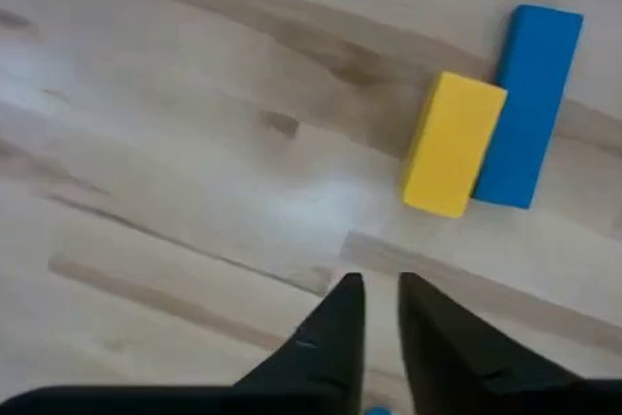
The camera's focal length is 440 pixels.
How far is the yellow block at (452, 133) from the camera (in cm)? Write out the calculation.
Physical span ≈ 6.1 cm
Edge pixels: (425, 210), (473, 78)
Span in pixels = √((473 - 425)² + (210 - 78)²) = 140 px
Distance from the camera = focal length · physical span / span in pixels = 440 · 6.1 / 140 = 19.2 cm
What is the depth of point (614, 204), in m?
0.226
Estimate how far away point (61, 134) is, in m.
0.231
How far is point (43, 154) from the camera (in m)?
0.235
